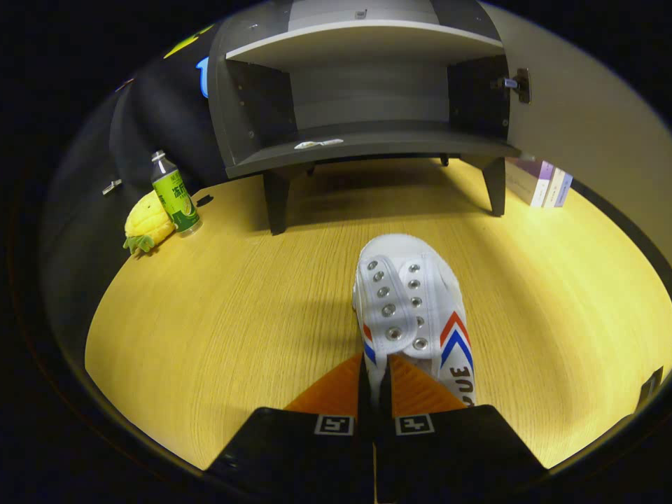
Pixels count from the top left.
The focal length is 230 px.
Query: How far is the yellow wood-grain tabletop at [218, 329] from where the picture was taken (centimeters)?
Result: The yellow wood-grain tabletop at [218, 329] sits about 20.1cm away.
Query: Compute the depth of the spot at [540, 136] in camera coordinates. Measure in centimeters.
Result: Depth: 12.4cm.
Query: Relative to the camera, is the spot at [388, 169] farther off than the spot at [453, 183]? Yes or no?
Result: Yes
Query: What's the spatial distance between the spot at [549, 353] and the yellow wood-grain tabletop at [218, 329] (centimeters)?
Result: Close to 30.8cm.
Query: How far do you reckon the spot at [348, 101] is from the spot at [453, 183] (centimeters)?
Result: Around 29.9cm.
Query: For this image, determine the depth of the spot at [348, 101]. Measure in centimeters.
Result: I'd estimate 38.7cm.
